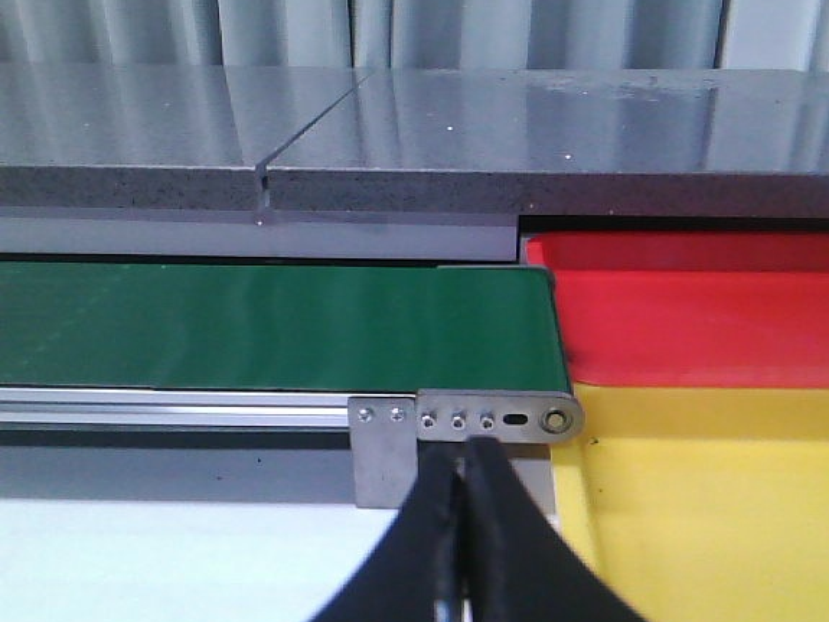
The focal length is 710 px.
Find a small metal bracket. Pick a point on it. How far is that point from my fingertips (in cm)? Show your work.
Where the fingertips would meet: at (475, 497), depth ≈ 11.7 cm
Small metal bracket: at (382, 420), depth ≈ 34.6 cm
Ahead = object depth − fingertip depth = 34.6 − 11.7 = 22.9 cm
Right of the fingertips ≈ -3.9 cm
Down from the fingertips ≈ 2.6 cm
Total distance = √(ahead² + right² + down²) = √(22.9² + (-3.9)² + 2.6²) = 23.4 cm
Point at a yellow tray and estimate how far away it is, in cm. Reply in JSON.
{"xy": [751, 517], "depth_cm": 35.9}
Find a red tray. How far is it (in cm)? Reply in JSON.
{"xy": [658, 308], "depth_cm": 56.7}
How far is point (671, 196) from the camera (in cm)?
59.2
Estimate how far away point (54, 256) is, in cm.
67.2
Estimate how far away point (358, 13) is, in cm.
113.8
